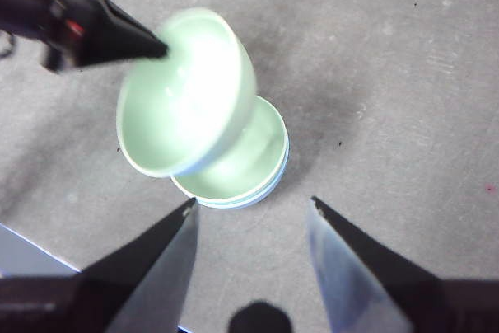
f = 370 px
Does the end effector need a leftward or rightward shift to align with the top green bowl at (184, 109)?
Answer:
left
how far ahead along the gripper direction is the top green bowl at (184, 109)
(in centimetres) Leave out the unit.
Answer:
22.9
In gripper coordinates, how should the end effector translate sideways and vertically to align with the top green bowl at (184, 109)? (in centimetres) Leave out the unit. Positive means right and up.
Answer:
(-6.7, -3.5)
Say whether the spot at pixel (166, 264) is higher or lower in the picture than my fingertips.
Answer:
lower
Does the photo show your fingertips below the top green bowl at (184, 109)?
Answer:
yes
